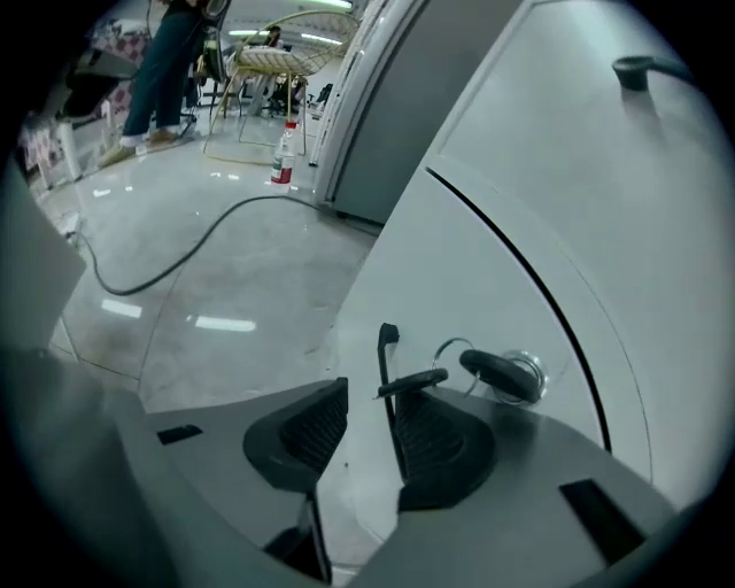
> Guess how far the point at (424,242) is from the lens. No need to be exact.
12 cm
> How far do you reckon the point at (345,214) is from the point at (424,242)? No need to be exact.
47 cm
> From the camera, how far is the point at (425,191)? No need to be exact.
13 cm
